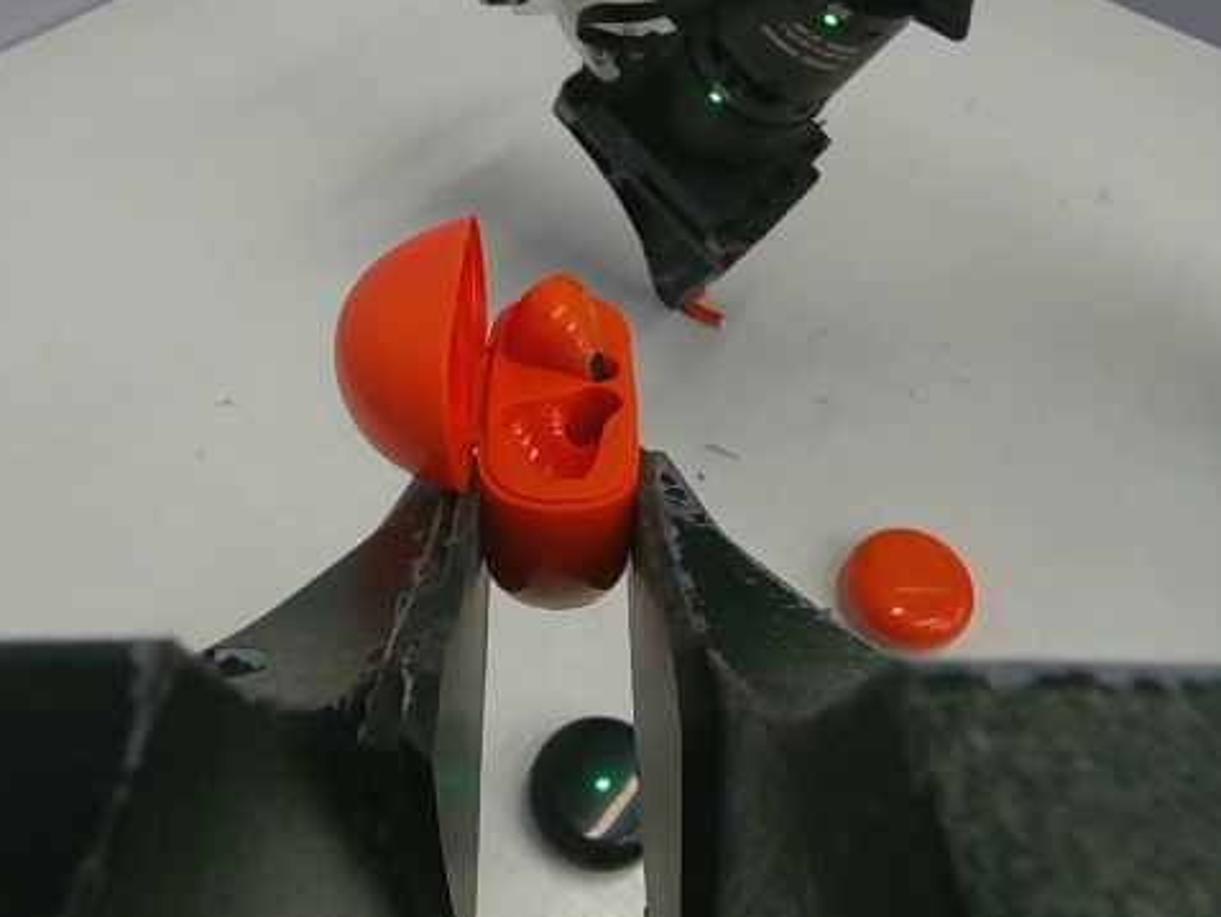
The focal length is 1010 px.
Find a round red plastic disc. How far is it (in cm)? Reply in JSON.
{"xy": [905, 583], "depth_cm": 38.0}
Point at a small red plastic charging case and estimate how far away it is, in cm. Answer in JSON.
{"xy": [530, 399], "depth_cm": 13.2}
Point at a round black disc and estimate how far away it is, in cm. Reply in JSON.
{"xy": [581, 782], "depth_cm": 33.0}
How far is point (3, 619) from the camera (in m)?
0.370
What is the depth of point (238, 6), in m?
0.615
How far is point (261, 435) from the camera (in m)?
0.427
